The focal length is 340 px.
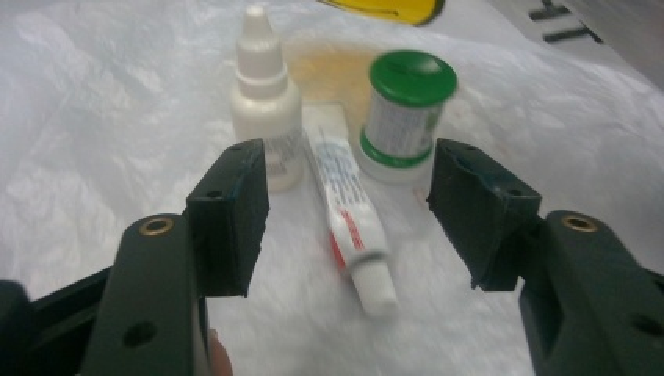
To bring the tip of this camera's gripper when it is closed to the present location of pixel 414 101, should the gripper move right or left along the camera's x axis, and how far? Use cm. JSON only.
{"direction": "right", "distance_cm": 2.9}

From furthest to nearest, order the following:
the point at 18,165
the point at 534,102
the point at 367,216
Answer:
the point at 534,102 > the point at 18,165 > the point at 367,216

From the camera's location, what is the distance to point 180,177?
169 mm

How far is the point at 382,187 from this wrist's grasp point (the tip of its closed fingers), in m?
0.070

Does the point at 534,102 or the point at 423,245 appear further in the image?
the point at 534,102

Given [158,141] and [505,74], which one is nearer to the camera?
[158,141]

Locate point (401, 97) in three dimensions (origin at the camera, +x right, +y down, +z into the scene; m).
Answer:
(0.029, -0.038, 0.141)

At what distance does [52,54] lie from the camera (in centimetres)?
22.5

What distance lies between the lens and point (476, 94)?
22.7cm

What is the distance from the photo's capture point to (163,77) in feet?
0.705

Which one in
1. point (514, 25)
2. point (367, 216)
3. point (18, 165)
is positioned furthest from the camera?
point (514, 25)

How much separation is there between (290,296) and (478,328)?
3.00 inches

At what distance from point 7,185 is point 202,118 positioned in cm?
9.6

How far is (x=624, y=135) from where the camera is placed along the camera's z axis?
0.213 meters

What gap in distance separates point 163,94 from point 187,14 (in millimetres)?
97

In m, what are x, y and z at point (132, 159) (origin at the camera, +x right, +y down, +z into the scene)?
(-0.103, -0.015, 0.174)

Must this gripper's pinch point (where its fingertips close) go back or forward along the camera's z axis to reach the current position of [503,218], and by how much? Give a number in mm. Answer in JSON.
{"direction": "back", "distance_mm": 36}

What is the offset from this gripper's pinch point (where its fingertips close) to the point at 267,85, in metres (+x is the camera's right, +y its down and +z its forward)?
(-0.030, -0.035, 0.024)

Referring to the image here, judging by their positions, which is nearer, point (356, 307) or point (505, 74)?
point (356, 307)

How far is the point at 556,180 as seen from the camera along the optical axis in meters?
0.185

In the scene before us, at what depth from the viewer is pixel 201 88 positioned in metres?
0.212

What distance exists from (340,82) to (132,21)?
165mm

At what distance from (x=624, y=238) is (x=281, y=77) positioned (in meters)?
0.179

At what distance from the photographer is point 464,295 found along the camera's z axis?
142 millimetres

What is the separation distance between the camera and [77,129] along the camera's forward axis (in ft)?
0.606

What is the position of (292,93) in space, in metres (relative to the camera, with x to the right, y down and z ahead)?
(-0.017, -0.040, 0.142)

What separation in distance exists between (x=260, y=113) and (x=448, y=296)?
0.108 meters
